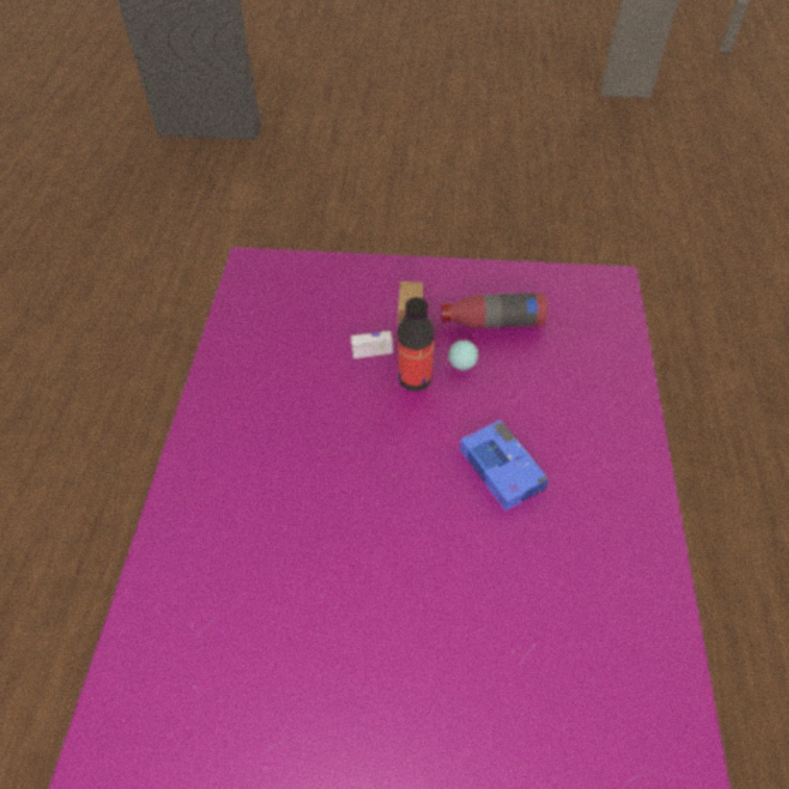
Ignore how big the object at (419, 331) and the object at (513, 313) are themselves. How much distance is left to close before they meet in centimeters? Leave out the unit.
8
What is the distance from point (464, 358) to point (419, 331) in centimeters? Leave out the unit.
11
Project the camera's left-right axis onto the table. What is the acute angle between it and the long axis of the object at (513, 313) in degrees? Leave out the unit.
2
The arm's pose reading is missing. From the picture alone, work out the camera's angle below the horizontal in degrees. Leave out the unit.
52
